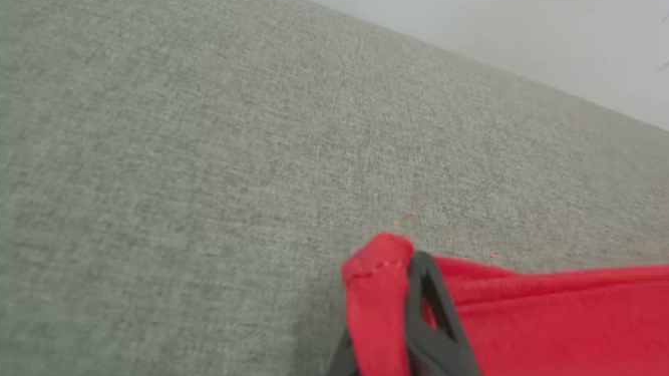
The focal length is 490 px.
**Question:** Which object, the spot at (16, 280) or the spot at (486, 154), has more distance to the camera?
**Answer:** the spot at (486, 154)

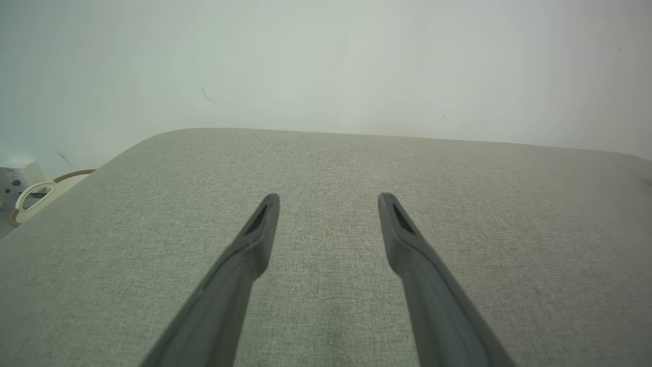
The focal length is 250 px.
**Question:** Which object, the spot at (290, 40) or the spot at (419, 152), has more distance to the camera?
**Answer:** the spot at (290, 40)

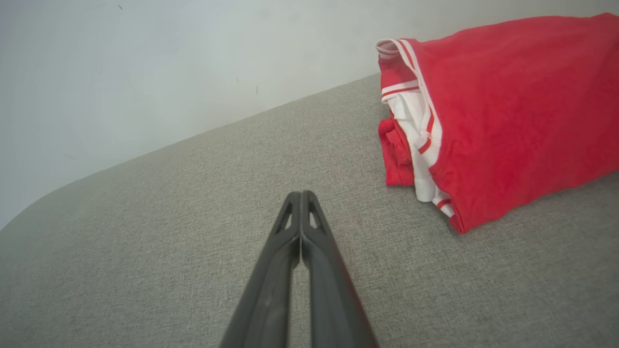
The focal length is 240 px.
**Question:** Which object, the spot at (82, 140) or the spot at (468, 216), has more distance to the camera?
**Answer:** the spot at (82, 140)

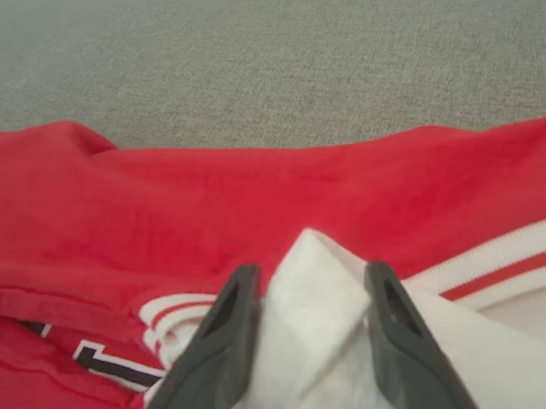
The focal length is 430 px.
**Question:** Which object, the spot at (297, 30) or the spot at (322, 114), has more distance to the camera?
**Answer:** the spot at (297, 30)

